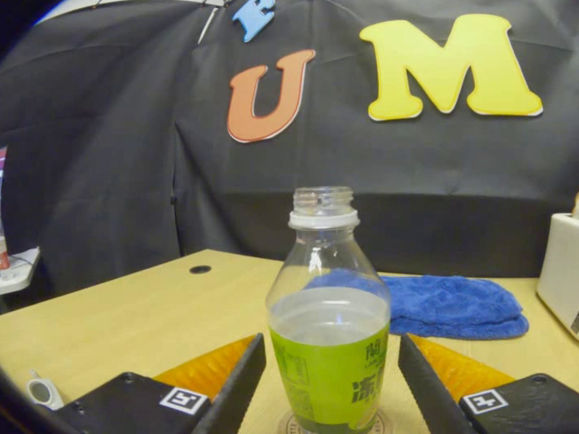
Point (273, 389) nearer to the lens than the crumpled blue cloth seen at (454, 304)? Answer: yes
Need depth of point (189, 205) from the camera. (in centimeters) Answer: approximately 98.3 centimeters
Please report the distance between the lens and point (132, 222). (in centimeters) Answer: approximately 92.0 centimeters
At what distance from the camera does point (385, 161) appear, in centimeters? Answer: approximately 49.0 centimeters
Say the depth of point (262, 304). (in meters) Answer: approximately 0.429 meters
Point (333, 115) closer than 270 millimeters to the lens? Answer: no
